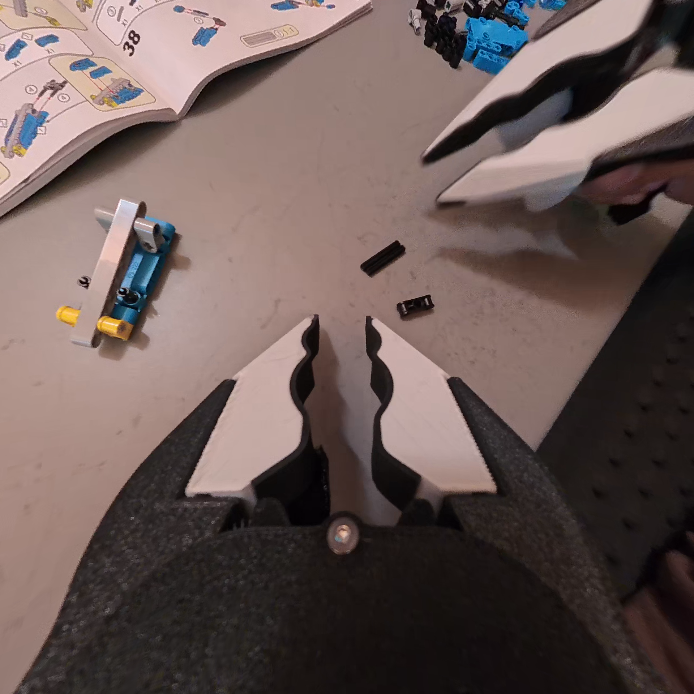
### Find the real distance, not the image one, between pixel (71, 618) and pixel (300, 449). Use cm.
4.4

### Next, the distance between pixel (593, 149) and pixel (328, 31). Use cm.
20.7

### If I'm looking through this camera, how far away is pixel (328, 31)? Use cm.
21.2

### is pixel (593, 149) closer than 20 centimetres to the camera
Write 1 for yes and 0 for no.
1

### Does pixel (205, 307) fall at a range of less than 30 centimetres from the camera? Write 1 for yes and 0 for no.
1

